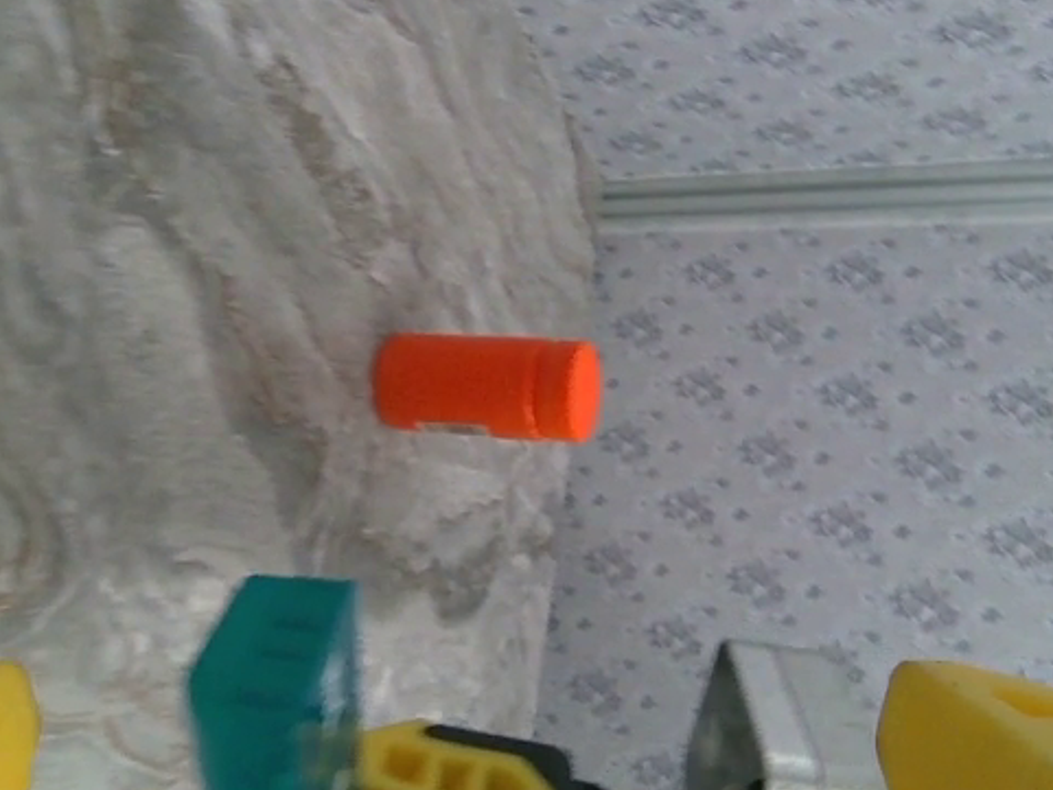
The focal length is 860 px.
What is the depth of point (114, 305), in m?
0.297
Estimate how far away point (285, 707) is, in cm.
13.5
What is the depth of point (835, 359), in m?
0.771
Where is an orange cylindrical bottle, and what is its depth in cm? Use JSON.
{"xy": [500, 386], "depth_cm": 42.2}
